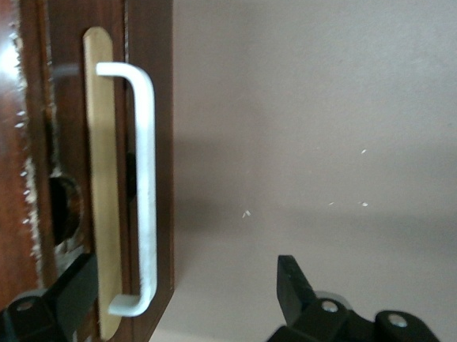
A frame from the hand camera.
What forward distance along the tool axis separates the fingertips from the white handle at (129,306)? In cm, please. about 3.9 centimetres
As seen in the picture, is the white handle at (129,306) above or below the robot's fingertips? below
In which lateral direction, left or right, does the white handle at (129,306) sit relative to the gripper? left
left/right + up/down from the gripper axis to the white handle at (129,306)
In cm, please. left by 4.2 centimetres, down by 4.4 centimetres
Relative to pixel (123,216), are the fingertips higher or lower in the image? lower
